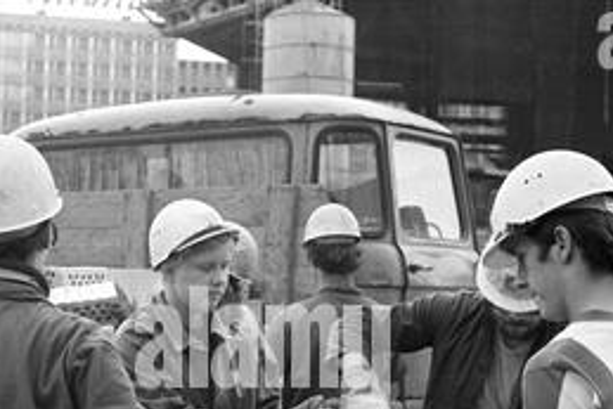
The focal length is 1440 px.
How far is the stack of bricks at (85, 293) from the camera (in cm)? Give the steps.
Edges: (48, 273), (131, 308)
True size: about 33.8 cm
Size in the image = sqrt((131 - 48)^2 + (308 - 273)^2) = 90 px
Depth = focal length * true size / size in the image = 1440 * 33.8 / 90 = 540.8 cm
